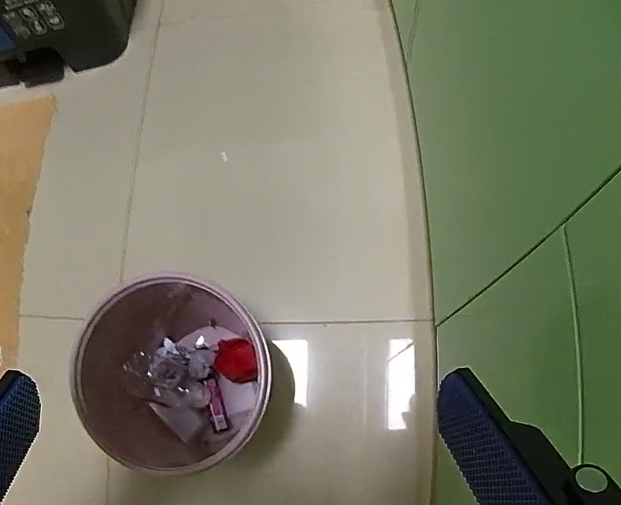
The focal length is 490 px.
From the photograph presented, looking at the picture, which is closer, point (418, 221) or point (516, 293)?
point (516, 293)

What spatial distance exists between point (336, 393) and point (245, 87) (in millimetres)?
528

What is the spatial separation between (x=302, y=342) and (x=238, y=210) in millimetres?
223

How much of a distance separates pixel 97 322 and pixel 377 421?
15.13 inches

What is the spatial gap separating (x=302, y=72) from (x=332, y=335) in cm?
45.3

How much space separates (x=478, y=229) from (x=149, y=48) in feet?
2.403

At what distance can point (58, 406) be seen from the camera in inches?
25.24

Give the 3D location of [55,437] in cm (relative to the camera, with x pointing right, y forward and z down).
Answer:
(-38.0, 62.6, 28.8)

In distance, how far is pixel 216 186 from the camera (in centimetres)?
74.6

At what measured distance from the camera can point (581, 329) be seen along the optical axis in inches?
9.39

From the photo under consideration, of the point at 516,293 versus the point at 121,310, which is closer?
the point at 516,293

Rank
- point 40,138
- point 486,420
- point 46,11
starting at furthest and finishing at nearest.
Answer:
point 40,138
point 46,11
point 486,420

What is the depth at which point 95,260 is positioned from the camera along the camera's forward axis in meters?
0.715

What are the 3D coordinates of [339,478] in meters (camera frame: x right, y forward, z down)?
(0.047, 0.603, 0.303)

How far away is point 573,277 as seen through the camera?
0.251 meters

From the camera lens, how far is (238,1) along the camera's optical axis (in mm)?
879

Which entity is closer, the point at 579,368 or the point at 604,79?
the point at 604,79

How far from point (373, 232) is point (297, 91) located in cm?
28.2

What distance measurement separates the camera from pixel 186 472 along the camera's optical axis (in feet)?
1.434

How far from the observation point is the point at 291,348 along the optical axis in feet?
2.173

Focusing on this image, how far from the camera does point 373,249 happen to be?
27.69 inches

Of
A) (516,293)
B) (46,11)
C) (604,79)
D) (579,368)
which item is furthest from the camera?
(46,11)

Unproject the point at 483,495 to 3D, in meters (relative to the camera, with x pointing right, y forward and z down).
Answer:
(0.039, 0.091, 0.052)
